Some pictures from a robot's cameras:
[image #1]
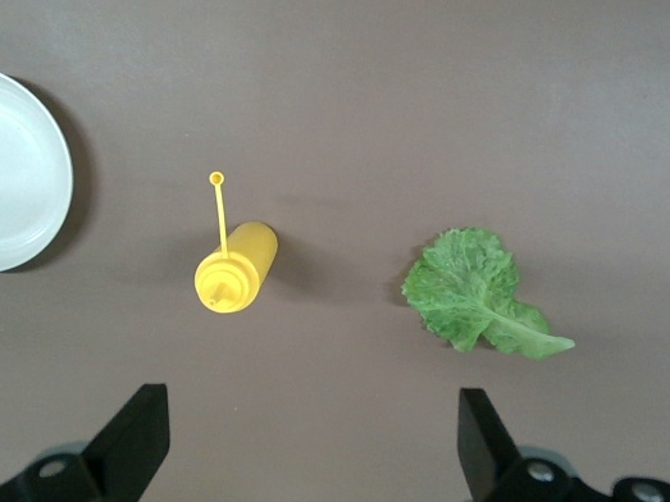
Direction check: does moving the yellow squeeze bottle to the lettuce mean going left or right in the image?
Right.
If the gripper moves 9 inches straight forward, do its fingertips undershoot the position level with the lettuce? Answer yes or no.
Yes.
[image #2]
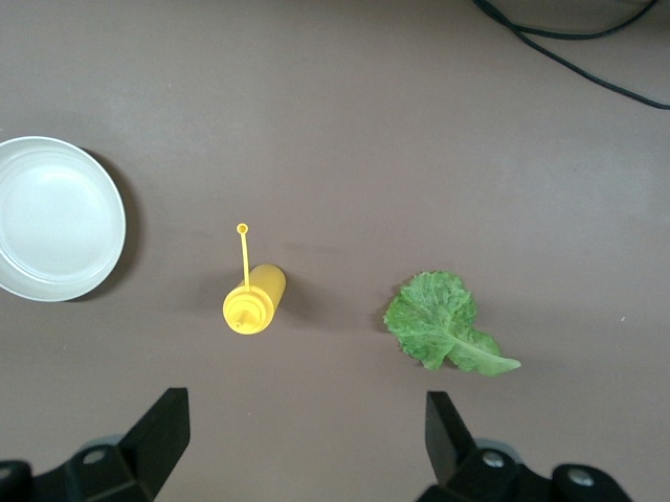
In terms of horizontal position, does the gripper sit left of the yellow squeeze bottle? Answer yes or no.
No.
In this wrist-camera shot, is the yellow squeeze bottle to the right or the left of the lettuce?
Left.
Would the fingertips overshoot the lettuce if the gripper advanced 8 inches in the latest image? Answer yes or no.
No.
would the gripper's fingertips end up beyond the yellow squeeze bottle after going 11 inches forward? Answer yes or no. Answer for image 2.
Yes.
